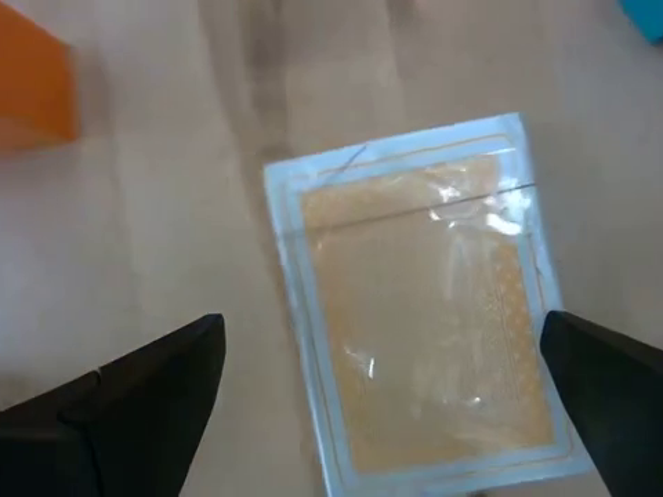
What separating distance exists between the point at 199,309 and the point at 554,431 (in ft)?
0.326

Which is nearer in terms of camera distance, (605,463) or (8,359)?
(605,463)

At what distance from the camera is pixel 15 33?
11.3cm

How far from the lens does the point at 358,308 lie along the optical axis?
4.67 inches

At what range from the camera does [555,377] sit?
10.0 centimetres

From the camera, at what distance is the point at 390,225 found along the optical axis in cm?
11.8

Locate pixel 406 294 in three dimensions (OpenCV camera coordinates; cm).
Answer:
(2.0, 1.2, 11.7)

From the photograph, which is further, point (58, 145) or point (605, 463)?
point (58, 145)

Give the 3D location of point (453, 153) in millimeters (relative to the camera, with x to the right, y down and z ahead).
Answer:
(32, -25, 116)

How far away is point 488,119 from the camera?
0.115 m

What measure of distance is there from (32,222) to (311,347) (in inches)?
3.37

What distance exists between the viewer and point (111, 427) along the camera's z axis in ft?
0.212

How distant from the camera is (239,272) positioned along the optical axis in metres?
0.122

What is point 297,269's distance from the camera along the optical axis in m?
0.120

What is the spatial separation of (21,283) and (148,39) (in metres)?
0.077

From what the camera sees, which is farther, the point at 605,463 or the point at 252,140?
the point at 252,140
